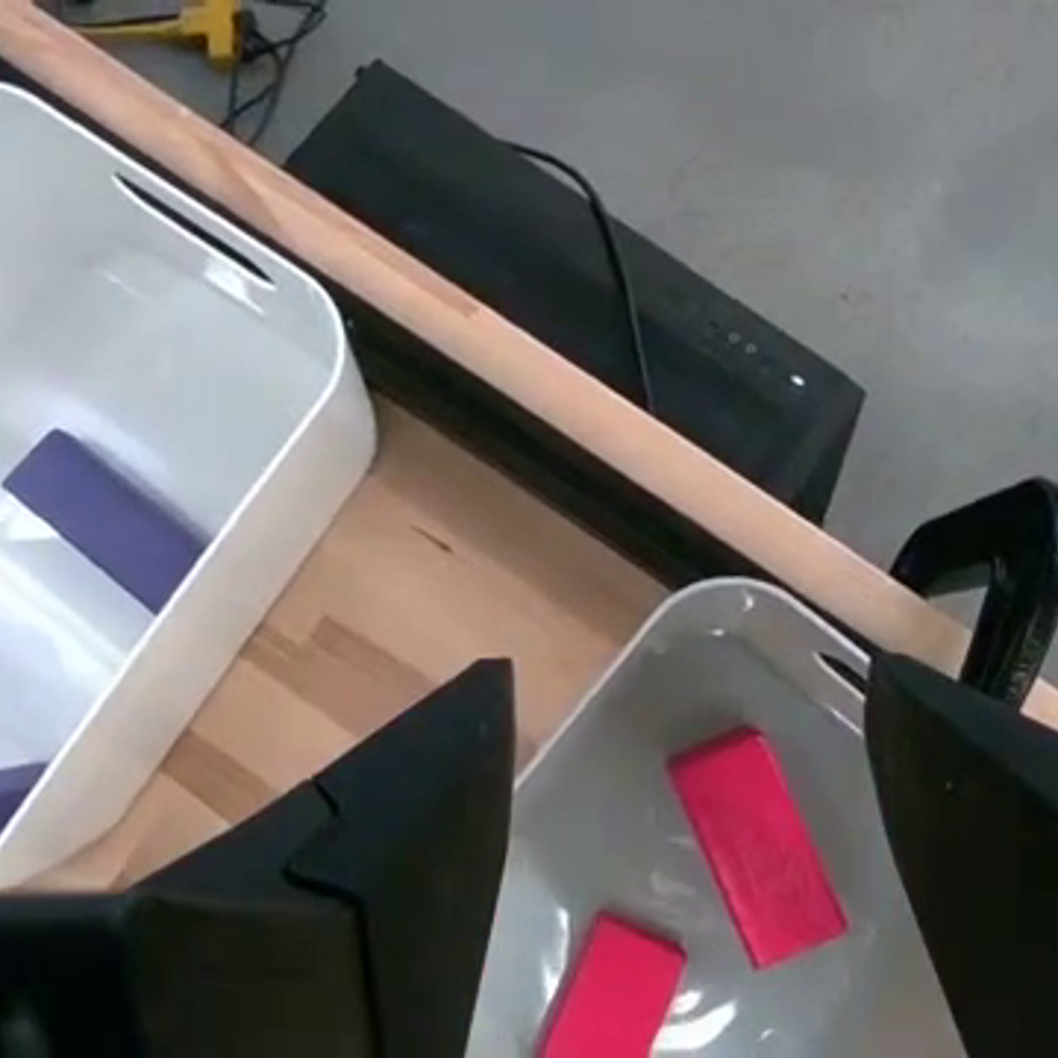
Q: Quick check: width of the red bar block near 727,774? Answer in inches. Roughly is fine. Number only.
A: 1
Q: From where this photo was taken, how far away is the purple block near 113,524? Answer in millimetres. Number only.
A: 296
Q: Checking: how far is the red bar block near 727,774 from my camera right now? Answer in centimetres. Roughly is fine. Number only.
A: 28
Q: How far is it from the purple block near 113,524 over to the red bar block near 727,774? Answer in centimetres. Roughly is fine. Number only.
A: 20
